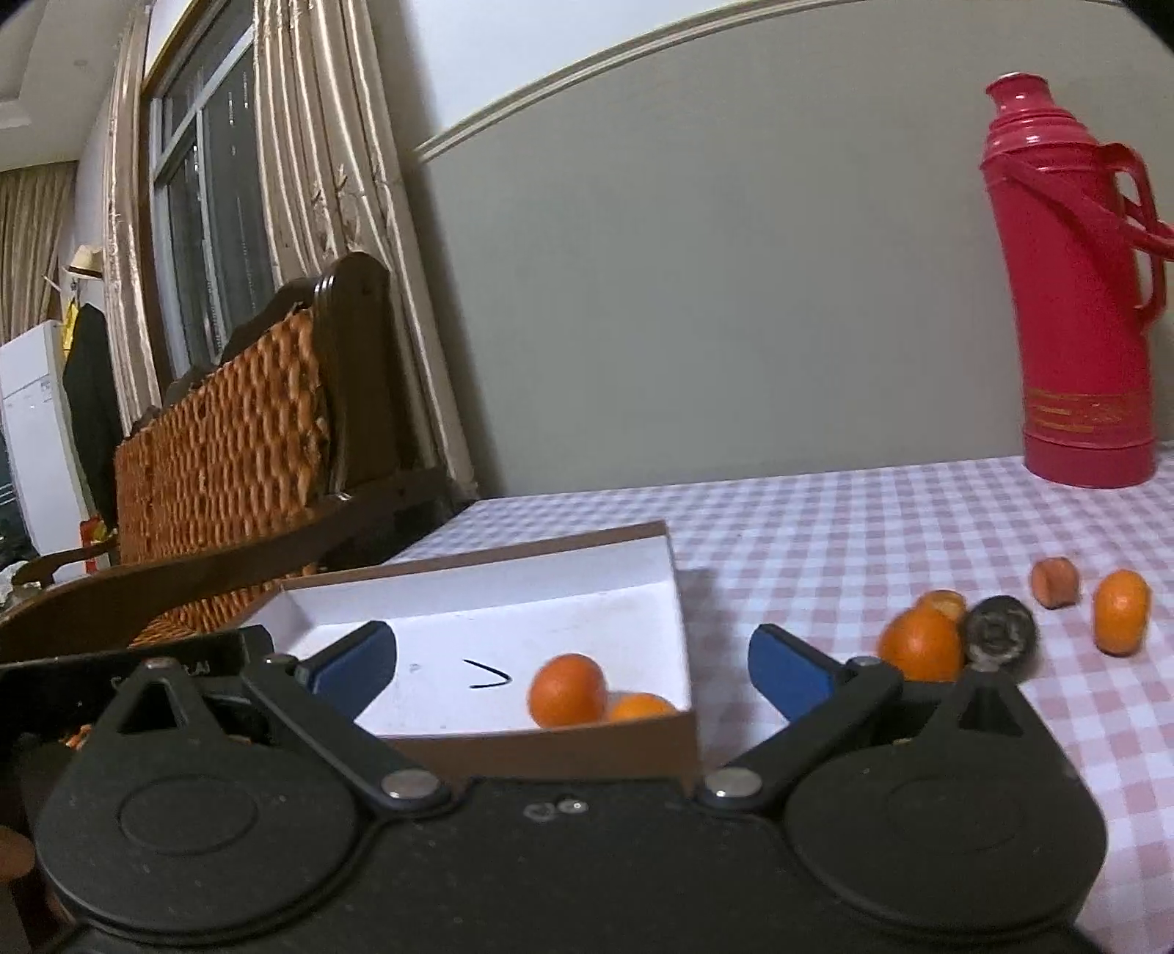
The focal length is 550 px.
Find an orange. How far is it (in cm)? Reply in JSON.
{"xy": [569, 690], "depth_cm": 21.9}
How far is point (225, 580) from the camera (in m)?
0.45
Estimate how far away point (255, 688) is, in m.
0.07
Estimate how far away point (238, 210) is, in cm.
120.2
